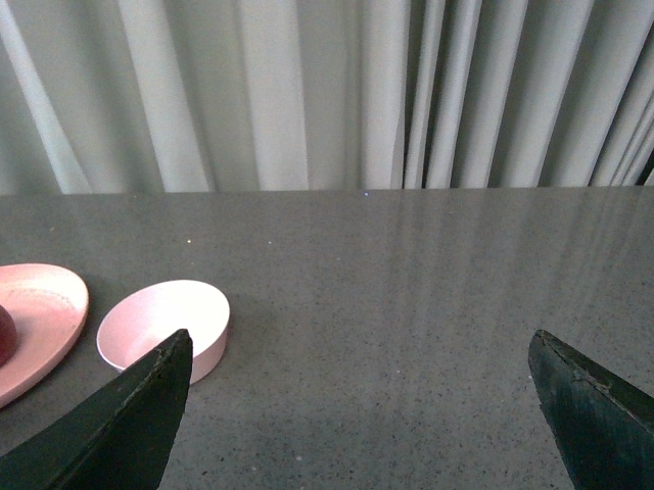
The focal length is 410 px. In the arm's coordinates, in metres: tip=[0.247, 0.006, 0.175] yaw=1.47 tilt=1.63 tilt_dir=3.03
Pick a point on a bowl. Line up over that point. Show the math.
Bowl: at (164, 322)
Where the gripper would land: below the picture
Gap right in the picture ≈ -0.191 m
Gap up in the picture ≈ 0.277 m
Picture right, in the arm's axes = (cos(yaw), sin(yaw)) = (cos(1.47), sin(1.47)) = (0.101, 0.995)
Picture up, in the arm's axes = (-sin(yaw), cos(yaw)) = (-0.995, 0.101)
Move = gap right × picture right + gap up × picture up = -0.191 × (0.101, 0.995) + 0.277 × (-0.995, 0.101) = (-0.295, -0.162) m
New position = tip + move = (0.247, 0.006) + (-0.295, -0.162) = (-0.048, -0.156) m
Length of the move = √((-0.295)² + (-0.162)²) = 0.337 m
Lined up before the move (within 0.02 m)? 0.337 ≥ 0.02, so no
